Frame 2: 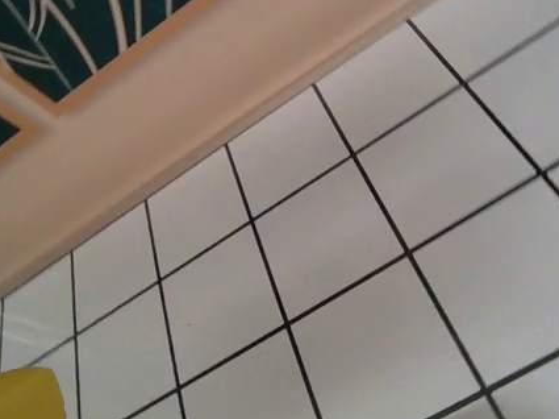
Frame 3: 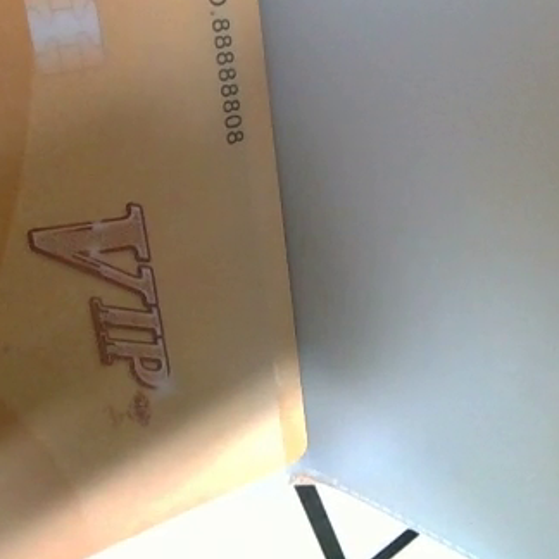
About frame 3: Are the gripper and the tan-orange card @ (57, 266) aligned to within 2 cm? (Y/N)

N

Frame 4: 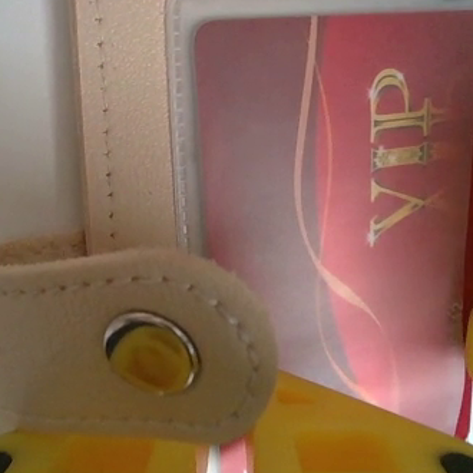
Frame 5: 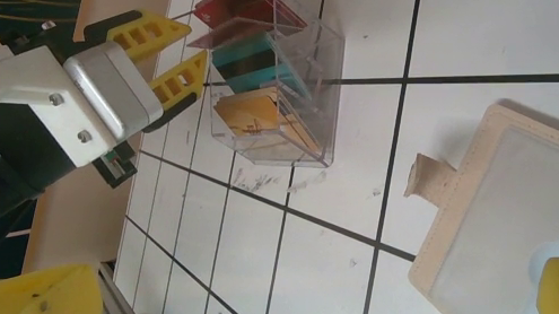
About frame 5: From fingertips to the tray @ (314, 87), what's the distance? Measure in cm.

23.6 cm

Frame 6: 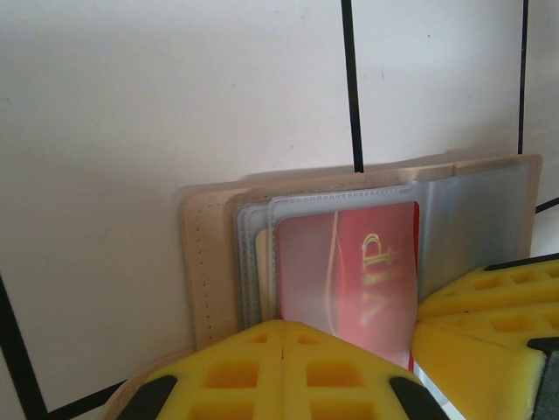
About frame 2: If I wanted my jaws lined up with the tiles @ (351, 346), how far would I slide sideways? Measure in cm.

Right 2.5 cm

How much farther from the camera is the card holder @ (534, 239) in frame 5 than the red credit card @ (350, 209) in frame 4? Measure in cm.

9.5 cm

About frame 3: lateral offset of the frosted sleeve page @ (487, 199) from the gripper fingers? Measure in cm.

Right 2.6 cm

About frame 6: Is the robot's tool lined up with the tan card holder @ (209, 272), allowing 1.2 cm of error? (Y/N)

N

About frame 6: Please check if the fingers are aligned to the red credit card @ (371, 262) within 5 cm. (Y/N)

Y

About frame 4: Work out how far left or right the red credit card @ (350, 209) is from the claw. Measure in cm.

Right 2.0 cm

